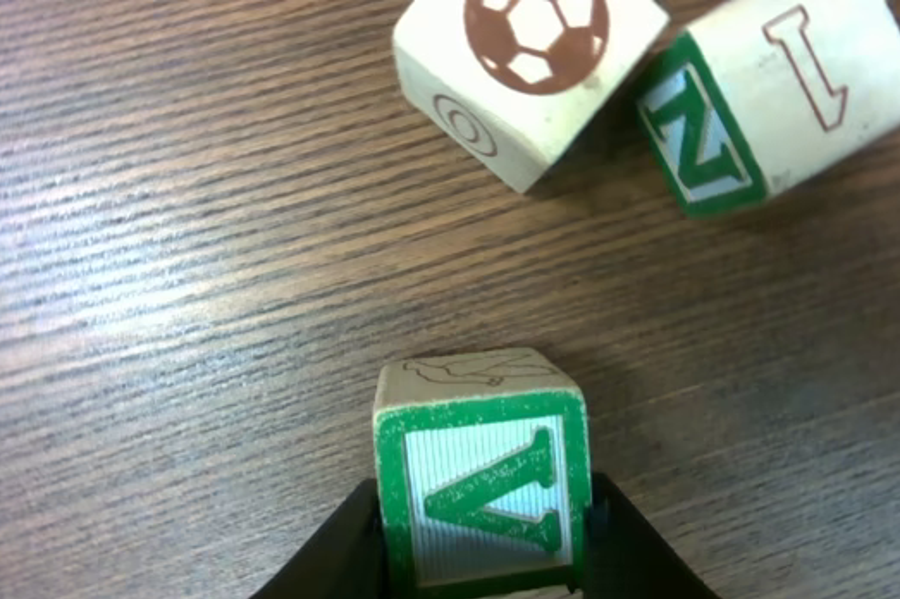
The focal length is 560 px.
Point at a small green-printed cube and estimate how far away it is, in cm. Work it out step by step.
Pixel: (480, 412)
Edges: (378, 487), (589, 463)
Apparent size = sqrt((589 - 378)^2 + (487 - 463)^2) = 212 px
Actual size ≈ 3.1 cm
Distance = focal length * actual size / apparent size = 560 * 3.1 / 212 = 8.2 cm
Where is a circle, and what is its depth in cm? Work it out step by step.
Pixel: (539, 40)
Edges: (470, 47), (606, 47)
Apparent size = 606 - 470 = 136 px
Actual size ≈ 2.0 cm
Distance = focal length * actual size / apparent size = 560 * 2.0 / 136 = 8.2 cm
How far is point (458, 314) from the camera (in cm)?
11.3
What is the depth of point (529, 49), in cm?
8.2
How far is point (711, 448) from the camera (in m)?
0.118
